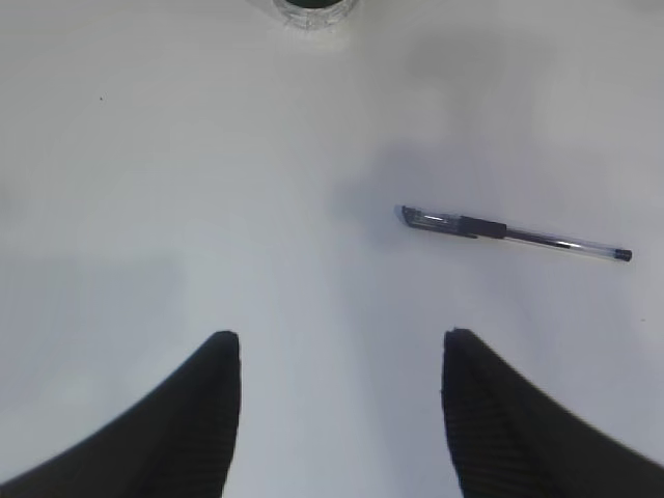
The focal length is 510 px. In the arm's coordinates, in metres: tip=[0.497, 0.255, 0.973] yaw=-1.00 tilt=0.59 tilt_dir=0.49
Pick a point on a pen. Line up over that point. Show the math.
Pen: pixel (469, 227)
Going straight down, the gripper lands at: (319, 354)
Gap right in the picture ≈ 0.095 m
Gap up in the picture ≈ 0.080 m
Picture right, in the arm's axes = (cos(yaw), sin(yaw)) = (cos(-1.00), sin(-1.00)) = (0.540, -0.841)
Picture up, in the arm's axes = (-sin(yaw), cos(yaw)) = (0.841, 0.540)
Move = gap right × picture right + gap up × picture up = 0.095 × (0.540, -0.841) + 0.080 × (0.841, 0.540) = (0.119, -0.037) m
Target = tip + move = (0.497, 0.255) + (0.119, -0.037) = (0.616, 0.218) m
Length of the move = √(0.119² + (-0.037)²) = 0.125 m
Lined up already (within 0.02 m)? 0.125 ≥ 0.02, so no
